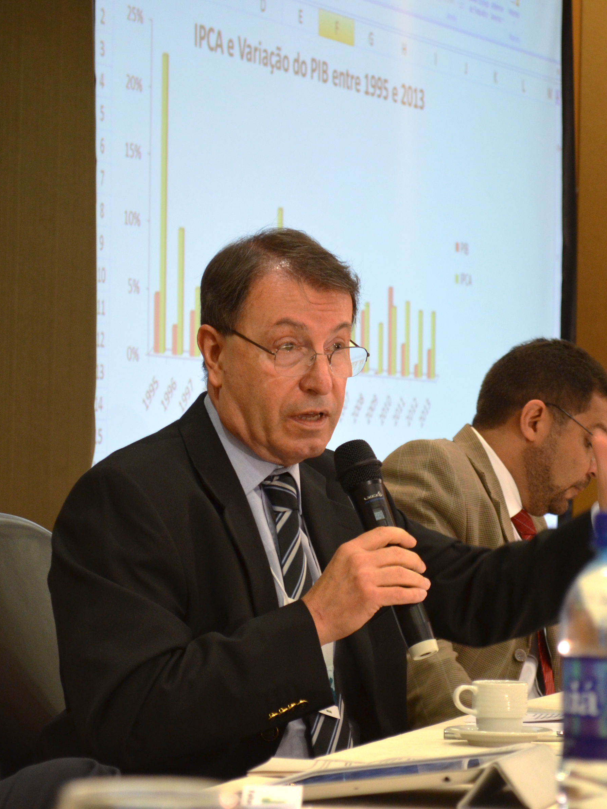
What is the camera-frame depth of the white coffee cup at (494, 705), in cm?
327.9
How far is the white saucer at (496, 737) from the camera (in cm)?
322.7
